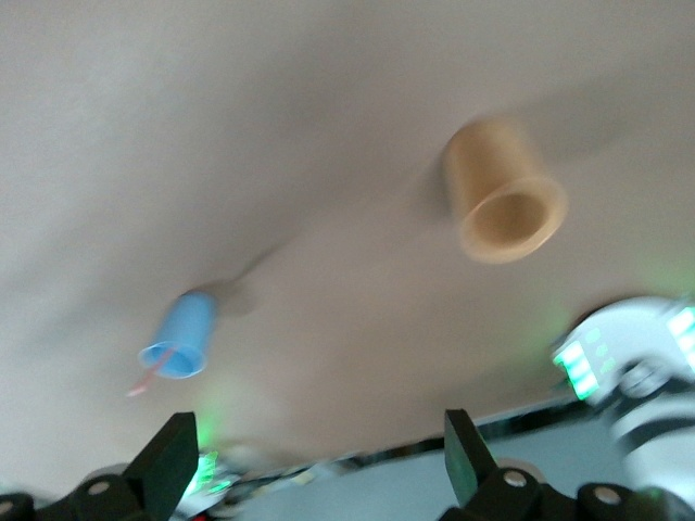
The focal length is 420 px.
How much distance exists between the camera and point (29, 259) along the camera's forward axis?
605 mm

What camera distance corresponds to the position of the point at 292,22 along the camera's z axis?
0.374 meters

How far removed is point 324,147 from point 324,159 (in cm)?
1.5

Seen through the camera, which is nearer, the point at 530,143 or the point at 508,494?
the point at 508,494

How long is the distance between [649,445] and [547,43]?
460 millimetres

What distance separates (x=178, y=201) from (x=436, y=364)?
492mm

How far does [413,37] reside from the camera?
0.378m

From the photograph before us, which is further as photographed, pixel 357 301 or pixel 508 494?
pixel 357 301

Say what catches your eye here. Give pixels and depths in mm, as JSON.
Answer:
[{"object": "blue cup", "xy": [181, 335], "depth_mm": 564}]

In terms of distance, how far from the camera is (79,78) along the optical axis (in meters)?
0.417

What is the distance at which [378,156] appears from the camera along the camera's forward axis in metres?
0.464

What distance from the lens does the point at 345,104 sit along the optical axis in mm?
424

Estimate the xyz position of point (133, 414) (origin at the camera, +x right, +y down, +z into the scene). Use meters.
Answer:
(-0.485, 0.340, 0.931)

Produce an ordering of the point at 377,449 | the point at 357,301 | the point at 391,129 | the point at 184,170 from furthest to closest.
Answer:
1. the point at 377,449
2. the point at 357,301
3. the point at 184,170
4. the point at 391,129

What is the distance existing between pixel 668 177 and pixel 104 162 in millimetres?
641

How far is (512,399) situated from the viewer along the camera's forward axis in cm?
80.6

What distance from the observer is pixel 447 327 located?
0.663 meters

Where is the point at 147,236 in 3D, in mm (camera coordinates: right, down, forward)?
(-272, -35, 561)
